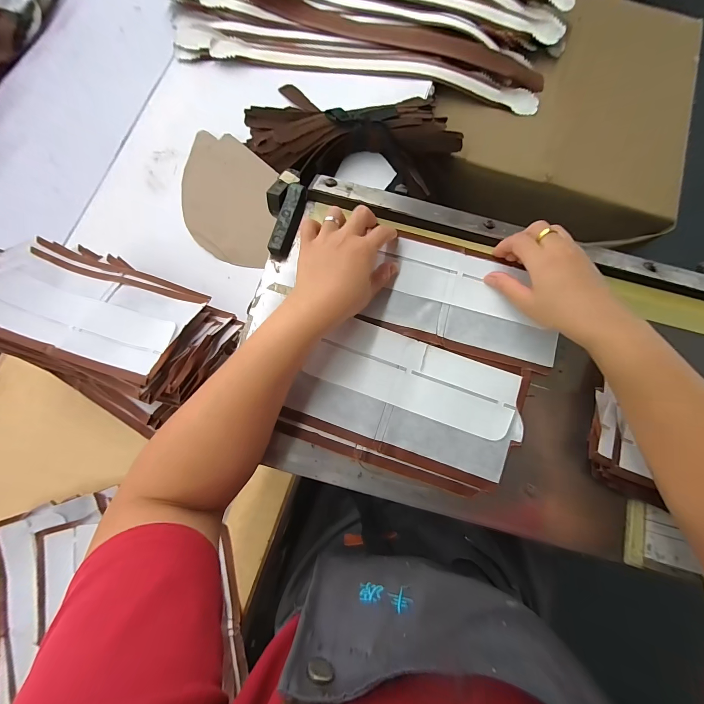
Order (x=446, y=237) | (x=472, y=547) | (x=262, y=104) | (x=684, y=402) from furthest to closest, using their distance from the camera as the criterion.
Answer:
(x=262, y=104) → (x=472, y=547) → (x=446, y=237) → (x=684, y=402)

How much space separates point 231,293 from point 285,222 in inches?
6.89

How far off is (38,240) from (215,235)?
20.1cm

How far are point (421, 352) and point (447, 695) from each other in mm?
235

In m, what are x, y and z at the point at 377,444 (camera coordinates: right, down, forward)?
(0.024, 0.088, 0.296)

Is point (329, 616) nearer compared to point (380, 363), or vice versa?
point (329, 616)

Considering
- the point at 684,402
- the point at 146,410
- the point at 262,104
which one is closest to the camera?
the point at 684,402

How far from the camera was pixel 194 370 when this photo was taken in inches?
12.16

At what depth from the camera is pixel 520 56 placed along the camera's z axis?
56.9 cm

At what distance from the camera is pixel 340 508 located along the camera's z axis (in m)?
0.447

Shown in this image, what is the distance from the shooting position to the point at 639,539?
28.8 centimetres

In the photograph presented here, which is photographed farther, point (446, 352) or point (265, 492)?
point (265, 492)

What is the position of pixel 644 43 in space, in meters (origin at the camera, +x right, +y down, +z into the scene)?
(0.541, -0.571, 0.575)

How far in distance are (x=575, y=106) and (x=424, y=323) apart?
0.571 metres

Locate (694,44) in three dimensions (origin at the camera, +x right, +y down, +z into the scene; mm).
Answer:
(638, -573, 578)

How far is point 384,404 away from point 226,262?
0.338m

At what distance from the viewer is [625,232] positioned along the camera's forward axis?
1.786ft

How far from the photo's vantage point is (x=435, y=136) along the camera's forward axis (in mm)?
486

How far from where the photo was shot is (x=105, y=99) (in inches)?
20.51

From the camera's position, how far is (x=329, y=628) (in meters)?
0.190

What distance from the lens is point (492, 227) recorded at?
13.43 inches

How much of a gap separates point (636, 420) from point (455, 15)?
2.317 ft

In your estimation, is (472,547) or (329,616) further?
(472,547)
